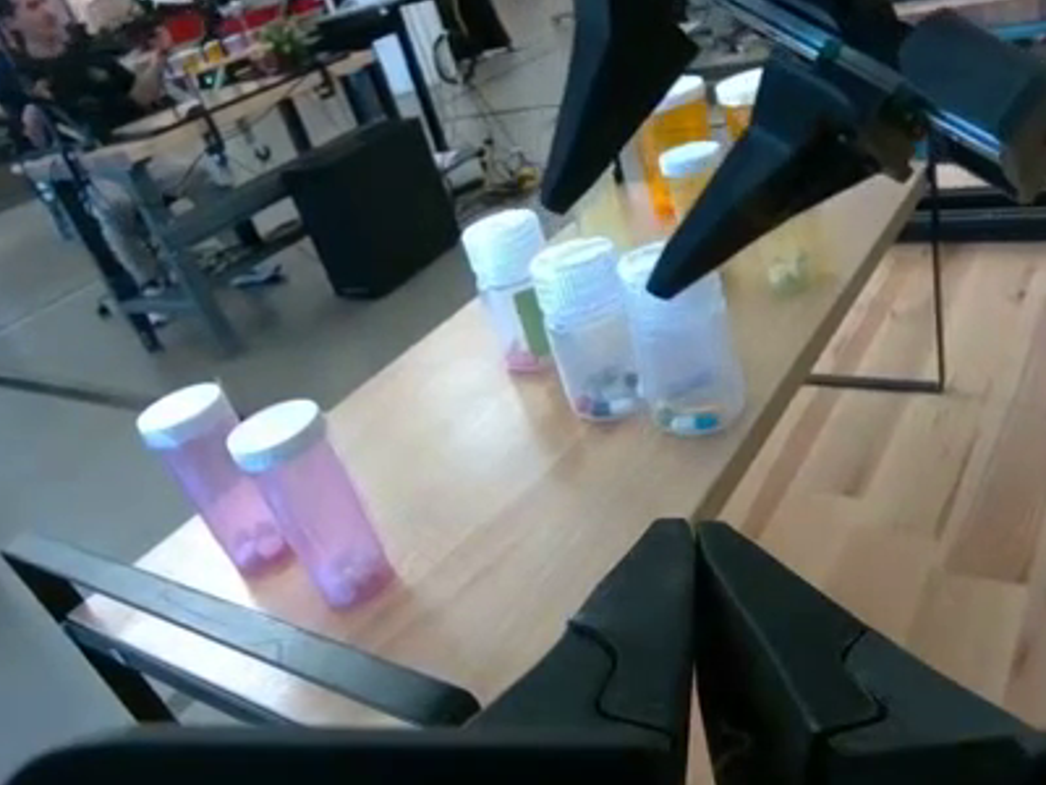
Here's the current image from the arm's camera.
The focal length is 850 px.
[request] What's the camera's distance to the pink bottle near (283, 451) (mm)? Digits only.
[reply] 231
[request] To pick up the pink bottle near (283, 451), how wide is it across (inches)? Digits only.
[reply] 0.9
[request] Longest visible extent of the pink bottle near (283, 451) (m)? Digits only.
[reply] 0.063
